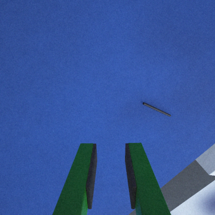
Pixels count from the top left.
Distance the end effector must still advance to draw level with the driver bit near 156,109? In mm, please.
About 92 millimeters
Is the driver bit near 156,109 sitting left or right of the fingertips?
Right
